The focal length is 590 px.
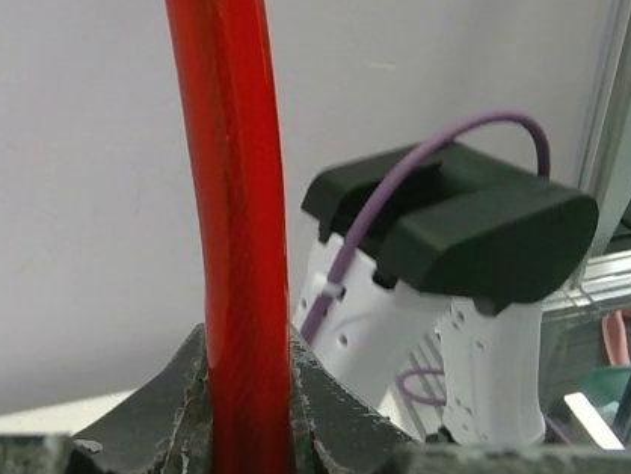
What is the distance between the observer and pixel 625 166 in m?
0.817

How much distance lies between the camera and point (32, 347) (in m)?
0.710

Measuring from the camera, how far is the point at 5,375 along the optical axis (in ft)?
2.368

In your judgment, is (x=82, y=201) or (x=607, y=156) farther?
(x=607, y=156)

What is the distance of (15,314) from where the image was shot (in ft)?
2.230

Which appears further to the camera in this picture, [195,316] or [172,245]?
[195,316]

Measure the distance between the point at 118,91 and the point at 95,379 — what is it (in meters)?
0.396

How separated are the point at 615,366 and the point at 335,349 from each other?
0.628 meters

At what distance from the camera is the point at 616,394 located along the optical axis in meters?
0.775

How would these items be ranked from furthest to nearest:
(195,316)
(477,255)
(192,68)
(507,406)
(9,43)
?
(195,316) → (9,43) → (507,406) → (477,255) → (192,68)

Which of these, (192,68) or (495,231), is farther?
(495,231)

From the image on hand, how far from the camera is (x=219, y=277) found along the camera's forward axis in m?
0.085

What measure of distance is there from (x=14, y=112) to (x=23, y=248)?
6.30 inches

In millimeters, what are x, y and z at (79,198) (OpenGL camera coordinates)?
(-258, 42, -624)

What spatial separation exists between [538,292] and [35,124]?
491 millimetres

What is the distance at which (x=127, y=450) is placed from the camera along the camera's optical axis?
69mm

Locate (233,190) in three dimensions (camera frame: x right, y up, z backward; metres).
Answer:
(-0.012, 0.006, -0.082)

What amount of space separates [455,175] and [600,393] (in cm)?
59.4

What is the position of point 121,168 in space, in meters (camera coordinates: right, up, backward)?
(-0.208, 0.073, -0.619)

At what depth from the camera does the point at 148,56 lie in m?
0.567

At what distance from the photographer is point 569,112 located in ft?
2.372

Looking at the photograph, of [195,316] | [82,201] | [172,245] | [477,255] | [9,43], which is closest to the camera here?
[477,255]

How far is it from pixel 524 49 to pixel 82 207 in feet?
1.663
